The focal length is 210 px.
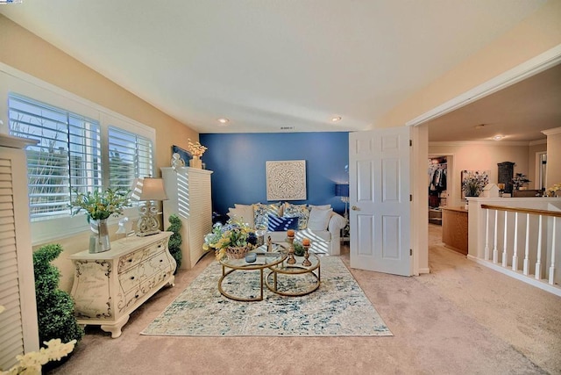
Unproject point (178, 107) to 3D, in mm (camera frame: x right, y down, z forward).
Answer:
(-1536, -1200, 3100)

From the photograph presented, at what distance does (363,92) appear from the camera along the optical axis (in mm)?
2604

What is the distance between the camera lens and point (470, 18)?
1.46m

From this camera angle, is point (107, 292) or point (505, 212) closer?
point (107, 292)

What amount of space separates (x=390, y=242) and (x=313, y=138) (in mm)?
2681

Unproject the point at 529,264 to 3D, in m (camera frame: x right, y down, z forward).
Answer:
(3.64, 1.13, 3.01)

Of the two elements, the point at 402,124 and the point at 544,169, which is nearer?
the point at 402,124

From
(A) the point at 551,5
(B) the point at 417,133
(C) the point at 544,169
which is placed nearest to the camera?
(A) the point at 551,5

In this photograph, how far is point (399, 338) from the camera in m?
1.67

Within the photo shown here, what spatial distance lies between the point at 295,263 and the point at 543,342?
2066mm

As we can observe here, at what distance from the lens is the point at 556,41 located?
4.33 feet

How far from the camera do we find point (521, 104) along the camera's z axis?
2.93 m

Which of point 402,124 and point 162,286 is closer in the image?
point 162,286

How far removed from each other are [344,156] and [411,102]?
198cm

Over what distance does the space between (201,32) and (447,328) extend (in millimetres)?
3161

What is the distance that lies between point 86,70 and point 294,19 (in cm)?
211

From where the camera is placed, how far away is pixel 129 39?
1649 mm

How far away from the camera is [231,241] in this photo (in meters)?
2.34

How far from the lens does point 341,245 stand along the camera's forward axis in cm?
427

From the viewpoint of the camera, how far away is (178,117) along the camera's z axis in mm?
3551

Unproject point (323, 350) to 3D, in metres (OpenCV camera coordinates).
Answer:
(0.32, 1.24, 1.56)

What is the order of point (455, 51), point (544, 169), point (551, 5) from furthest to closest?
1. point (544, 169)
2. point (455, 51)
3. point (551, 5)

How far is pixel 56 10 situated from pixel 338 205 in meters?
4.60
